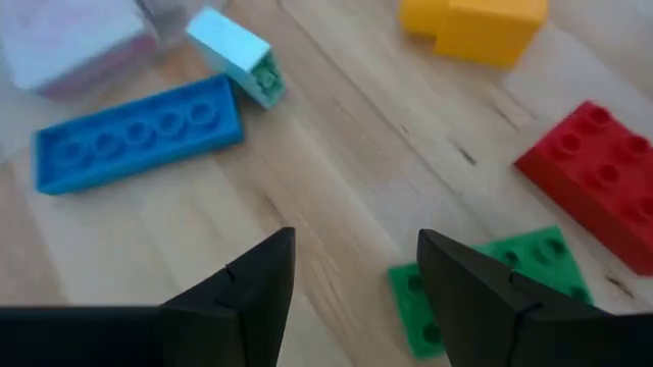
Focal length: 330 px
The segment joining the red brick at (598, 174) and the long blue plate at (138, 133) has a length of 20 centimeters.
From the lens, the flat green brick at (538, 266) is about 12 centimeters away.
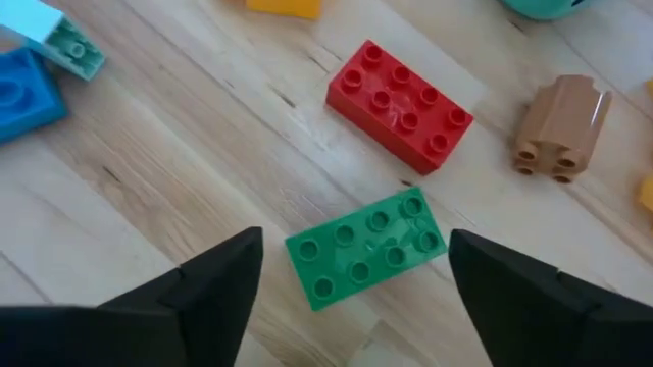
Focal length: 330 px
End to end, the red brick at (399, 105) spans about 6 centimeters.
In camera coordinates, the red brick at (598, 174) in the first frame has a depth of 12 centimeters.
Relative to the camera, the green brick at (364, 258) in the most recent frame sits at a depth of 14 centimeters.
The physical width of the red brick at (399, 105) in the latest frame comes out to 4 centimeters.
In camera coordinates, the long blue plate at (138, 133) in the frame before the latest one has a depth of 16 centimeters.
